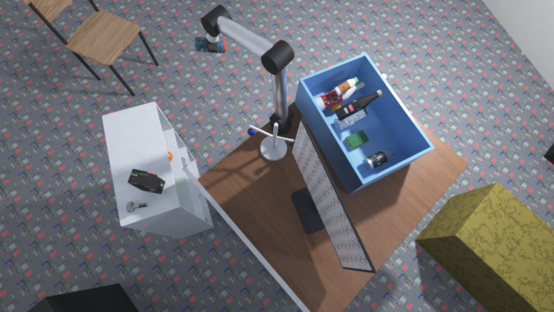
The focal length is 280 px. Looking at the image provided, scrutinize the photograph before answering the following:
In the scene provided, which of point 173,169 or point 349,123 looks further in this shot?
point 173,169

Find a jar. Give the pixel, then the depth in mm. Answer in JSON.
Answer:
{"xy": [203, 45], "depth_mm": 1340}

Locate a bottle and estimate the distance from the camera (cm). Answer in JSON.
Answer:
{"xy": [345, 86], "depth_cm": 140.4}

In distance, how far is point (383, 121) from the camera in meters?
1.544

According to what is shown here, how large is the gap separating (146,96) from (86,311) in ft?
5.716

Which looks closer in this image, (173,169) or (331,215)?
(331,215)

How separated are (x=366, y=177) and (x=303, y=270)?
0.573 m

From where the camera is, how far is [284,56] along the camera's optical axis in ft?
3.362

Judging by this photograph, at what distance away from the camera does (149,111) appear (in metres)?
1.443

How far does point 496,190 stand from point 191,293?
87.81 inches

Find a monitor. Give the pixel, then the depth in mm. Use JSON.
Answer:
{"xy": [325, 204], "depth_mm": 1132}

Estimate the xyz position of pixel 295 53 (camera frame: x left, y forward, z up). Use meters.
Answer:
(-0.190, 2.779, 1.033)

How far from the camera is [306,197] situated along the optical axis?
1.386 meters

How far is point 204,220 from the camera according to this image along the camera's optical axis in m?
1.817

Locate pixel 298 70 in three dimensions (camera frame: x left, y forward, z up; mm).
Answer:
(-210, 2708, 836)

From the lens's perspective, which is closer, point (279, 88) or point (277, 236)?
point (279, 88)

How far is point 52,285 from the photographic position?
1971 mm

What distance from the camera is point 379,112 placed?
1537 mm

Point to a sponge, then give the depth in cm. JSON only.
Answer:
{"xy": [357, 139], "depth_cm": 149.0}

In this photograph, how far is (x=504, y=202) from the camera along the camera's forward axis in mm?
1822

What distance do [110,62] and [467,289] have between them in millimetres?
3204
